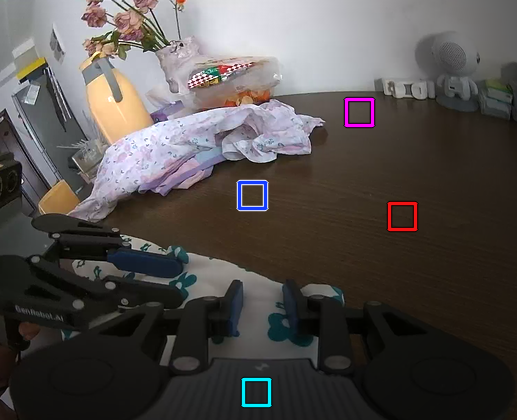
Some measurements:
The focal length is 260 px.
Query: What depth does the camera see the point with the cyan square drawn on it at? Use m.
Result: The point with the cyan square drawn on it lies at roughly 0.043 m from the camera.
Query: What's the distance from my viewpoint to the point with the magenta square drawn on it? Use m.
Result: The camera sees the point with the magenta square drawn on it at a depth of 0.391 m.
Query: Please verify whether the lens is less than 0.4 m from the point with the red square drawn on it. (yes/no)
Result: yes
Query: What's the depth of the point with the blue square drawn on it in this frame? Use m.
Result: Measured from the camera, the point with the blue square drawn on it is 0.295 m away.
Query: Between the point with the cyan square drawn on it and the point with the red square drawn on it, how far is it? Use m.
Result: The point with the red square drawn on it and the point with the cyan square drawn on it are 0.200 m apart.
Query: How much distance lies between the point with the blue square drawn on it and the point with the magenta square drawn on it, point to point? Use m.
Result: The real-world distance between the point with the blue square drawn on it and the point with the magenta square drawn on it is approximately 0.249 m.
